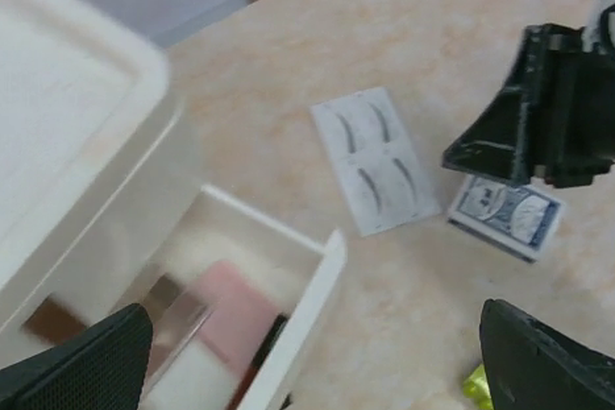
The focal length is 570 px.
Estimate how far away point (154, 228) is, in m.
0.33
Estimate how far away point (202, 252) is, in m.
0.41
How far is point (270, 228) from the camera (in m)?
0.36
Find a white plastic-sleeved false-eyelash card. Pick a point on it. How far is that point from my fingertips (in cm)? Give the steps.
Where the fingertips would meet: at (314, 314), depth ≈ 14.9 cm
White plastic-sleeved false-eyelash card: at (365, 137), depth ≈ 56.2 cm
Ahead = object depth - fingertip depth = 56.2 - 14.9 = 41.3 cm
Right of the fingertips ≈ 5.0 cm
Down from the fingertips ≈ -12.0 cm
Total distance = sqrt(ahead^2 + right^2 + down^2) = sqrt(41.3^2 + 5.0^2 + (-12.0)^2) = 43.3 cm
